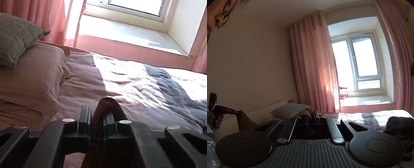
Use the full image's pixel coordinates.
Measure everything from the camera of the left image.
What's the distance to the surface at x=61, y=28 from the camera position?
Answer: I'd say 181.5 cm.
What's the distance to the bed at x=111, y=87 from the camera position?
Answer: I'd say 113.7 cm.
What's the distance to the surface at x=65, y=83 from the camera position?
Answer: I'd say 108.0 cm.
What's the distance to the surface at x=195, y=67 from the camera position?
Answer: I'd say 210.9 cm.
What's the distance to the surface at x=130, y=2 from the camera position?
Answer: I'd say 257.2 cm.
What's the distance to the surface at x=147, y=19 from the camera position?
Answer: I'd say 265.6 cm.
